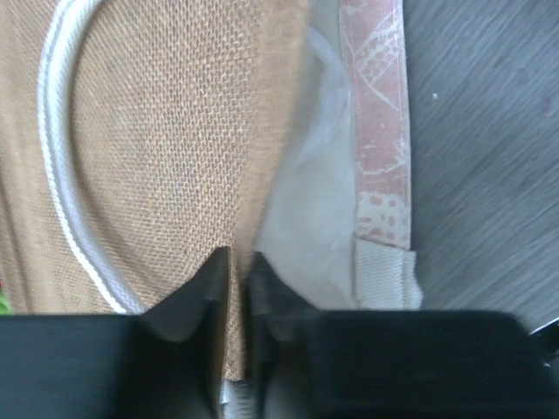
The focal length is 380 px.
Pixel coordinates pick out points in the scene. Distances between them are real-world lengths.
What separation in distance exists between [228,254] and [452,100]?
0.13 metres

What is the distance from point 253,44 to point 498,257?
0.15 metres

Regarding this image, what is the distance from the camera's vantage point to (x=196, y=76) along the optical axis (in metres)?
0.15

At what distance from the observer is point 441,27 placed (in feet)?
0.58

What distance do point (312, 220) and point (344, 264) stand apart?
0.04m

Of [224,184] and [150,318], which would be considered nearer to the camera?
[150,318]

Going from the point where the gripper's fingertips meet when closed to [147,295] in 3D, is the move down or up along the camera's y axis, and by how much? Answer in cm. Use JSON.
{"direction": "down", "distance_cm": 2.6}

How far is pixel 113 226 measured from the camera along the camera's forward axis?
0.634ft

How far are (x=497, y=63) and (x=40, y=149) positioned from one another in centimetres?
23.7

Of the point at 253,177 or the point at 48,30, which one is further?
the point at 48,30

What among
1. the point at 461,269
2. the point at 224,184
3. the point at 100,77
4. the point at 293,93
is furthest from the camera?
the point at 461,269

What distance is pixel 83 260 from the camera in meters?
0.20

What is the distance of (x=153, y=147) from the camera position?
0.17m

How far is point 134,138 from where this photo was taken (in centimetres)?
17.3

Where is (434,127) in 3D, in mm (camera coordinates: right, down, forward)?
(75, -40, 191)

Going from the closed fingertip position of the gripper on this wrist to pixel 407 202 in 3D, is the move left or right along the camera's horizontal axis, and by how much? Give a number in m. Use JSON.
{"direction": "right", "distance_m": 0.084}

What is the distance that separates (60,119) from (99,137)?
2.5 cm

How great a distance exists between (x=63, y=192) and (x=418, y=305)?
205 mm

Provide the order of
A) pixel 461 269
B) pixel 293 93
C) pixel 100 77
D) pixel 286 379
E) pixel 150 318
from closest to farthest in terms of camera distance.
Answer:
pixel 286 379 < pixel 150 318 < pixel 293 93 < pixel 100 77 < pixel 461 269

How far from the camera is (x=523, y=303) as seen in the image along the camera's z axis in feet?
0.61

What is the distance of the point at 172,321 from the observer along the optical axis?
76 millimetres

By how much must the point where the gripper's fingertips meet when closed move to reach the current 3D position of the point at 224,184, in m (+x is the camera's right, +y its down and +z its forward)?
(-0.005, -0.029, 0.007)

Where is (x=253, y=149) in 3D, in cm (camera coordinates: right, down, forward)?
(-1.0, -2.3, 14.5)

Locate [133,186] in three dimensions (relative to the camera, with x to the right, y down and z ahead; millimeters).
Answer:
(-72, -11, 180)

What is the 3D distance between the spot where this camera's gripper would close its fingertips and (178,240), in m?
0.04

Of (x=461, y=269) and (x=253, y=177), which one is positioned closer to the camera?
(x=253, y=177)

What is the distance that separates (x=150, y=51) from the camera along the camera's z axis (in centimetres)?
15.8
